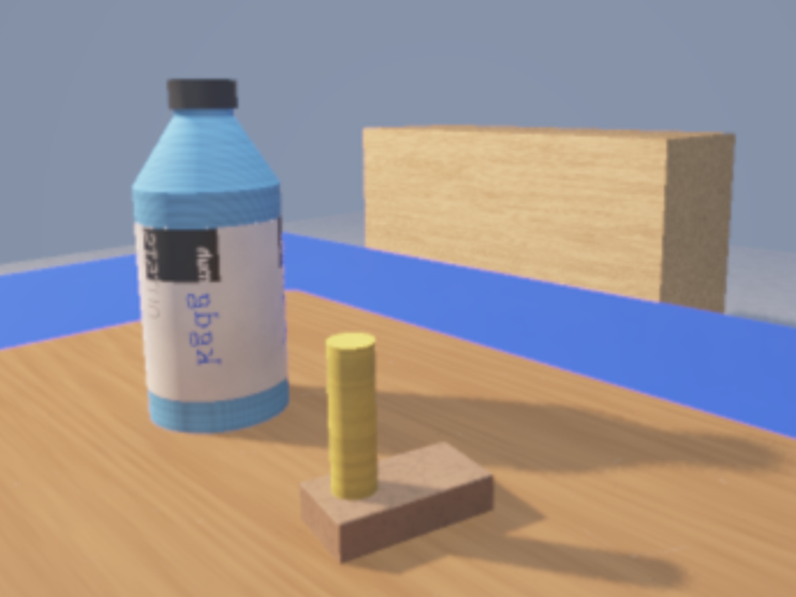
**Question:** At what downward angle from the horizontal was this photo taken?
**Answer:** 15 deg

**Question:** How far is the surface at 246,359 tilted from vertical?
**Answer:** 0 deg

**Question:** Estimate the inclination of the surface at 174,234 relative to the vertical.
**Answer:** 1 deg

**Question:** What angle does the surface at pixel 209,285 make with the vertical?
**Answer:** 0 deg

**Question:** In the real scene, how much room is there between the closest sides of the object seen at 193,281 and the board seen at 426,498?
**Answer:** 8.5 cm

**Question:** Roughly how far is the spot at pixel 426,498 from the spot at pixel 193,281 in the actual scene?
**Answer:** 14.0 cm

